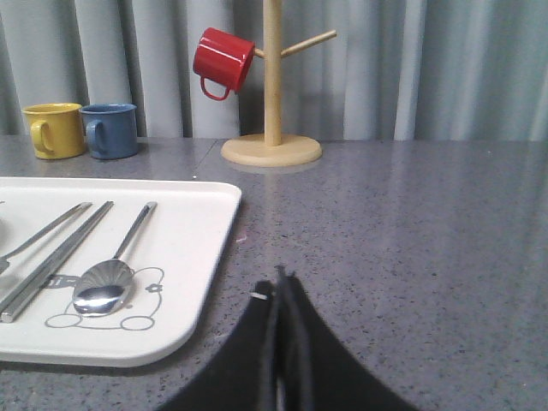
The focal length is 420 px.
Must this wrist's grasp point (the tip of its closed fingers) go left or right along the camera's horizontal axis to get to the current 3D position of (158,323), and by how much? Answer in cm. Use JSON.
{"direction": "left", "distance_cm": 7.3}

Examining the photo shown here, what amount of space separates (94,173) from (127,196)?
109mm

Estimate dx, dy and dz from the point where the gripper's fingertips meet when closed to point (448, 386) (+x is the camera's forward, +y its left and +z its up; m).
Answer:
(0.103, -0.088, -0.066)

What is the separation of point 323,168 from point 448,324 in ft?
1.05

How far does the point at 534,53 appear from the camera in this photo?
64.3 centimetres

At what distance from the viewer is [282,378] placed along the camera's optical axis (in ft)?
0.30

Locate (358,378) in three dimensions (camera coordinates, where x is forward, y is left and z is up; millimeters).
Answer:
(69, -14, -30)

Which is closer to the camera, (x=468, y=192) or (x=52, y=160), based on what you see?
(x=468, y=192)

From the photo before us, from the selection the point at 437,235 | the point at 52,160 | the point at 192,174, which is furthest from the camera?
the point at 52,160

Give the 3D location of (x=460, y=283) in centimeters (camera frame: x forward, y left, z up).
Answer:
(30.6, -13.6, -6.4)

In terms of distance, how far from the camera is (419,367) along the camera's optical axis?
23.1cm

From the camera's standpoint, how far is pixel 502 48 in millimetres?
649

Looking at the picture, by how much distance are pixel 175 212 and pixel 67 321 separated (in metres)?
0.17

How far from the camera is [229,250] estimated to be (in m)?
0.35

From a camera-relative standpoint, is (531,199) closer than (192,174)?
Yes

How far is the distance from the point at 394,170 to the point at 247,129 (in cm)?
27.3

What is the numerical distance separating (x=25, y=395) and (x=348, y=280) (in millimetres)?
208

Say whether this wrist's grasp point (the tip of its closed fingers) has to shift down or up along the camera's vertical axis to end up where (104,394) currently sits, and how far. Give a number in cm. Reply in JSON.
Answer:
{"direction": "down", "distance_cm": 6.8}

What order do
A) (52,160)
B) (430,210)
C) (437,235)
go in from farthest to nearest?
(52,160) > (430,210) > (437,235)

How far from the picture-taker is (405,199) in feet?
1.50

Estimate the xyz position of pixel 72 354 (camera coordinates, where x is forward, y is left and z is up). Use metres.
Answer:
(0.220, 0.103, -0.082)

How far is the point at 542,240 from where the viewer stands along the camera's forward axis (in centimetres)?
36.9

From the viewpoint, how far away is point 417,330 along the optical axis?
0.851 ft

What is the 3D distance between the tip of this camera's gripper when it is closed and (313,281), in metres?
0.20

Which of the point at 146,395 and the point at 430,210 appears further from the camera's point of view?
the point at 430,210

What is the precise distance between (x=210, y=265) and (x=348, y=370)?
261mm

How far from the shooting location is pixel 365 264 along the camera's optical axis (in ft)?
1.08
